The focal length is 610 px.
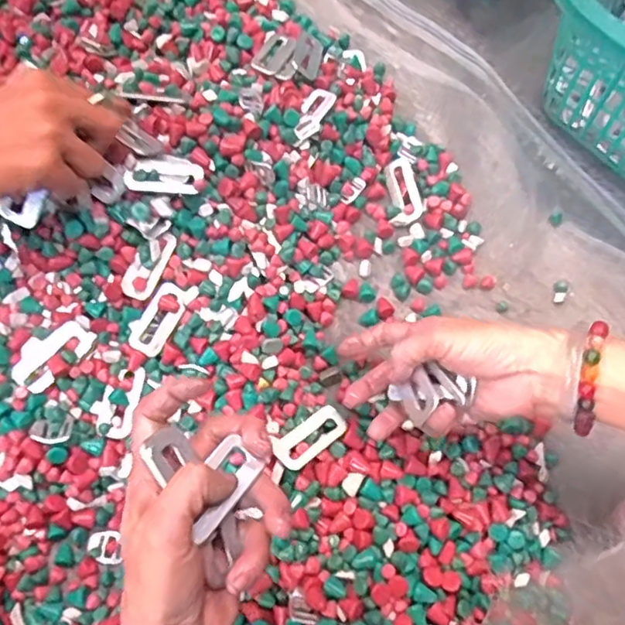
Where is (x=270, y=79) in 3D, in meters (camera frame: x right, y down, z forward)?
(-0.037, -0.205, 0.534)

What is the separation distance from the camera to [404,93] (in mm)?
591

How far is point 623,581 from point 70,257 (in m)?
0.469

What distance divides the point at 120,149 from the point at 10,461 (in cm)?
24.2

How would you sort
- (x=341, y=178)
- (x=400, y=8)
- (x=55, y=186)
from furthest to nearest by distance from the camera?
(x=400, y=8) > (x=341, y=178) > (x=55, y=186)

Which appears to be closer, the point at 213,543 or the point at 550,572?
the point at 213,543

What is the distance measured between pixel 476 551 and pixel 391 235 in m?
0.265

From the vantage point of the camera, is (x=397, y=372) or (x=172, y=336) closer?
(x=397, y=372)

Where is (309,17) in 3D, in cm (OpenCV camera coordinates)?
(-0.3, -29.3, 60.6)

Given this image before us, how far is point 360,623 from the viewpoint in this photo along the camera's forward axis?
0.422 metres

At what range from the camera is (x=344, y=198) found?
0.537 meters

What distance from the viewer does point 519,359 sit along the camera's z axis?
38.0 centimetres

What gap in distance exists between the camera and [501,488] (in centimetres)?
47.7

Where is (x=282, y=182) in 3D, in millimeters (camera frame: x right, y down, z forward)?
(-25, -110, 512)

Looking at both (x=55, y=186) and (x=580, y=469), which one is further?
(x=580, y=469)

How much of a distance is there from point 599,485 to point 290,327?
0.271 m

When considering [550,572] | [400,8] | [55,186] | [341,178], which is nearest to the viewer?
[55,186]

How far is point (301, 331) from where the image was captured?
512mm

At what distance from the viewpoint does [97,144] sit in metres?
0.428

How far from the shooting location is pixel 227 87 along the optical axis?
0.532 meters

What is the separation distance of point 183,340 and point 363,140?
0.241 metres

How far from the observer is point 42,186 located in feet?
1.318

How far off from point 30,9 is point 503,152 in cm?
43.9
